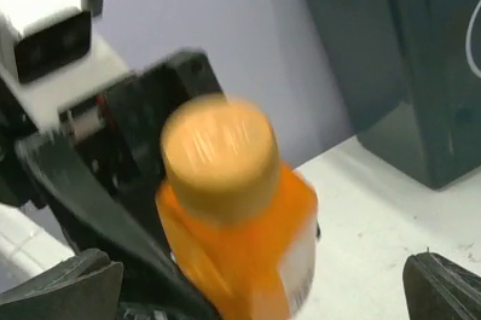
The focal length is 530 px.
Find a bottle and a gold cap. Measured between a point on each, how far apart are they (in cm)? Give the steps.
Bottle: pixel (237, 204), depth ~ 17.7 cm
Gold cap: pixel (219, 144), depth ~ 17.7 cm
Difference in the image plane ~ 2.1 cm
Depth difference = 17.7 - 17.7 = 0.0 cm
Total distance = sqrt(difference in the image plane**2 + depth difference**2) = sqrt(2.1**2 + 0.0**2) = 2.1 cm
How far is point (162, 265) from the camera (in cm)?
23.7
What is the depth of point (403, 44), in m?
0.589
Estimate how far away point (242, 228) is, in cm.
18.7
